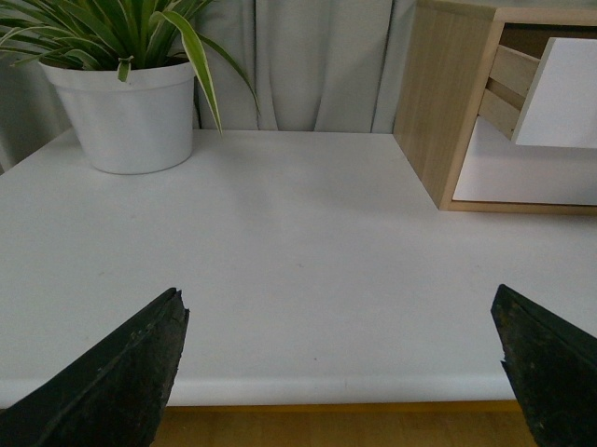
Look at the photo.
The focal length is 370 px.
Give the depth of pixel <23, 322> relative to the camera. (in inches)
11.0 inches
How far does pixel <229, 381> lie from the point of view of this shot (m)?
0.243 metres
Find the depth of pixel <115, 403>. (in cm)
6.8 centimetres
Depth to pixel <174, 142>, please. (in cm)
50.0 centimetres
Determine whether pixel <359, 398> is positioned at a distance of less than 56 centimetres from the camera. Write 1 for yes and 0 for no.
1
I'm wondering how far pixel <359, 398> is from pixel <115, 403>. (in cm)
20.9 centimetres
